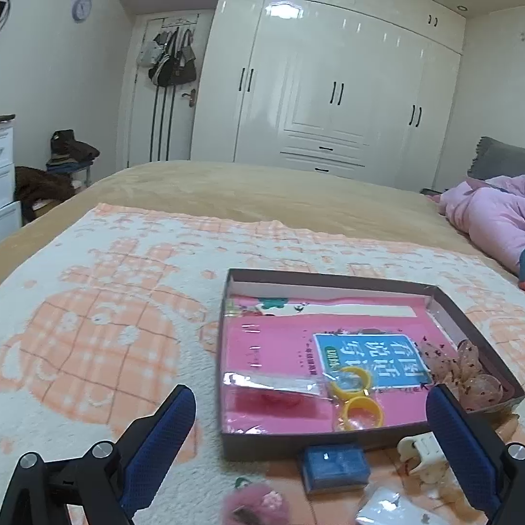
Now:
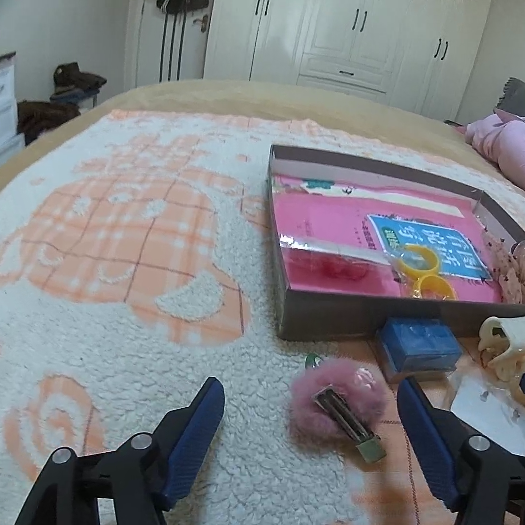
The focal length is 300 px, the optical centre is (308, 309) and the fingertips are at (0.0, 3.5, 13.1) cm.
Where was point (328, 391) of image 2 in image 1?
[241, 509]
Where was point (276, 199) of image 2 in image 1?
[231, 327]
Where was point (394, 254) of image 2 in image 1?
[331, 376]
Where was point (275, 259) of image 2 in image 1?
[220, 395]
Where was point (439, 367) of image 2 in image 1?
[352, 483]
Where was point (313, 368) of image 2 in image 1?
[238, 490]
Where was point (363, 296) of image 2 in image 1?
[282, 434]
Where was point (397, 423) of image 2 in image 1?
out of view
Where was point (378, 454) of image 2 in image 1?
out of view
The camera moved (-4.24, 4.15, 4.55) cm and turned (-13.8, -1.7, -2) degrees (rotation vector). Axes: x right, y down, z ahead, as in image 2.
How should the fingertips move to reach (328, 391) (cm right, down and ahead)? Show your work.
In image 1: (241, 509)
Lens distortion: too large to triangulate
Estimated depth ≈ 11.0 cm
Right of the camera = (x − centre x) × depth / focal length = (328 − 308) × 11.0 / 300 = 0.7 cm
Down from the camera = (y − centre y) × depth / focal length = (391 − 309) × 11.0 / 300 = 3.0 cm
From the fingertips = (right, down, depth) − fingertips = (0.7, 3.0, 11.0) − (0.0, 3.5, 13.1) = (0.7, -0.5, -2.1) cm
Between the fingers? yes
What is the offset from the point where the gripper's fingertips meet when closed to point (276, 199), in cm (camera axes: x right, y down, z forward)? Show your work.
In image 1: (231, 327)
Lens distortion: too large to triangulate
Estimated depth ≈ 27.2 cm
Right of the camera ≈ -3.1 cm
Down from the camera ≈ -10.5 cm
From the fingertips = (right, down, depth) − fingertips = (-3.1, -10.5, 27.2) − (0.0, 3.5, 13.1) = (-3.1, -14.0, 14.1) cm
Between the fingers? no
